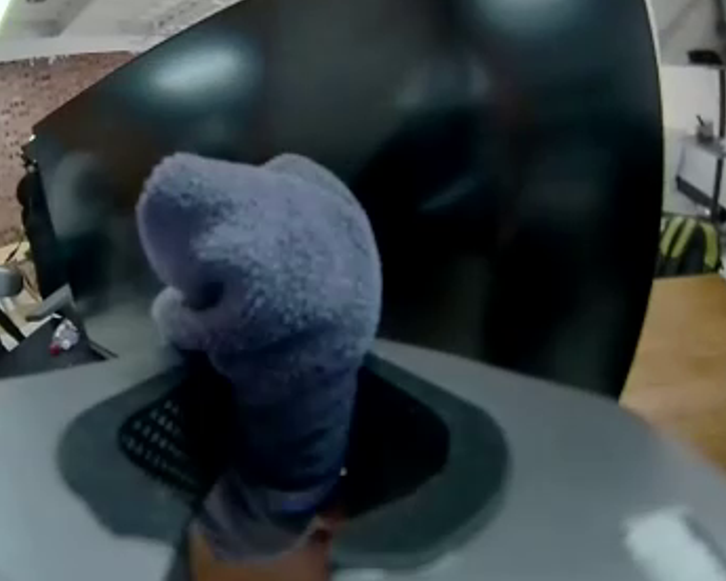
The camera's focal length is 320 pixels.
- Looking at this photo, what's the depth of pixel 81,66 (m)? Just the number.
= 2.07
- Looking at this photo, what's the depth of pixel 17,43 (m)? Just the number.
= 1.32
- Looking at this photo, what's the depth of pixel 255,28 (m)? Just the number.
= 0.15
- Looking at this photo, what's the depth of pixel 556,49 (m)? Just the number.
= 0.12
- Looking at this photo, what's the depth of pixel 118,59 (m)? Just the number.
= 2.45
